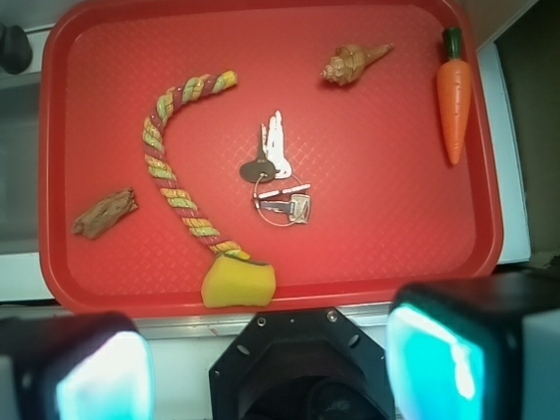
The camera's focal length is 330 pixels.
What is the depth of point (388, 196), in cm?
29.4
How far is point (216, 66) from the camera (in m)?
0.305
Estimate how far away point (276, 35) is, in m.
0.307
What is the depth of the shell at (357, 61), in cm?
28.9
